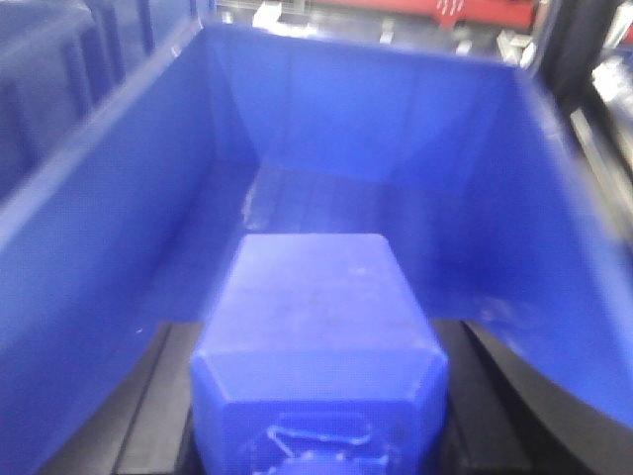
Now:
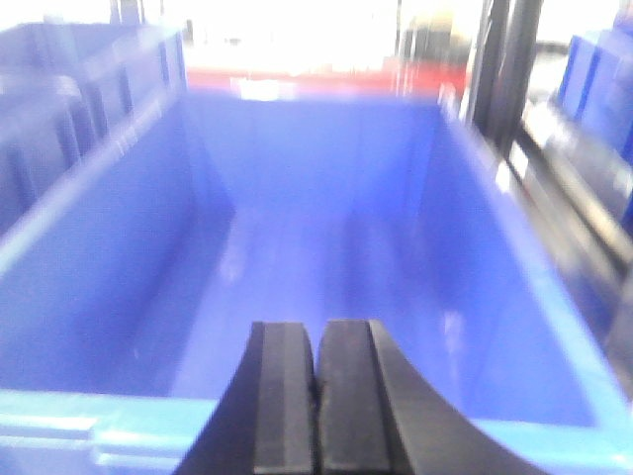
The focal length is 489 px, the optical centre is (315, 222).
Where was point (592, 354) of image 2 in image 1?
out of view
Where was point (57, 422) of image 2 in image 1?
out of view
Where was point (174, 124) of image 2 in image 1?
[197, 61]
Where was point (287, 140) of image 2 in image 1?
[326, 91]
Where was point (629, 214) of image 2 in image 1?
out of view
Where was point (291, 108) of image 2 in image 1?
[335, 54]
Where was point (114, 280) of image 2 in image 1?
[118, 253]
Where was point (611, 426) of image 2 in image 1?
out of view
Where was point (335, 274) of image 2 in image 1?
hidden
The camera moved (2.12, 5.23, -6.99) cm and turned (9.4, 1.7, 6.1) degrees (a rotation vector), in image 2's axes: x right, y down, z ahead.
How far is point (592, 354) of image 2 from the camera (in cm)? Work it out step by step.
Match in image 1: out of view, so can't triangulate
Depth by eye ≈ 25.7 cm
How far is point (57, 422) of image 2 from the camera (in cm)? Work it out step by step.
Match in image 1: out of view, so can't triangulate
Depth by eye ≈ 22.2 cm
